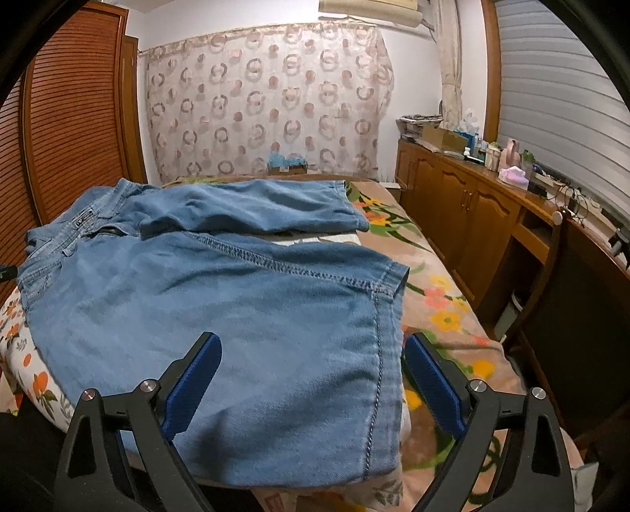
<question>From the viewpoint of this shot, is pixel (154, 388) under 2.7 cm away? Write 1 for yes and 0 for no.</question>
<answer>0</answer>
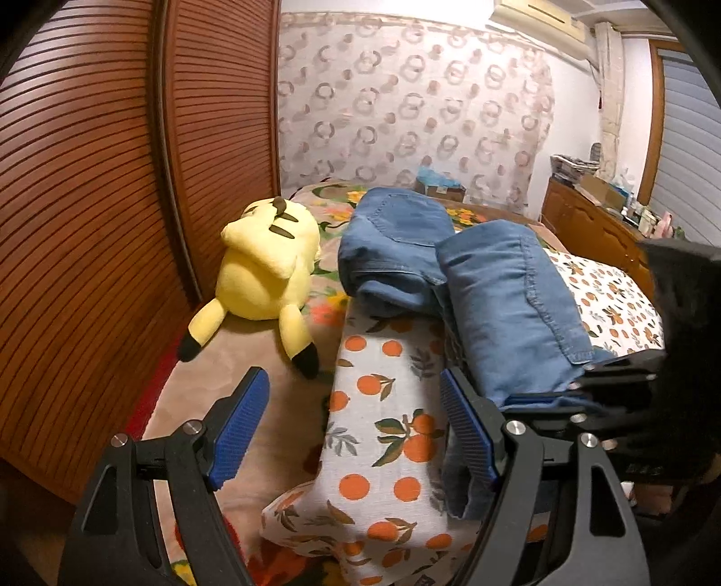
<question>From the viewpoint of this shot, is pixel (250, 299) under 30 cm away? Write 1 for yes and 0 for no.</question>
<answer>0</answer>
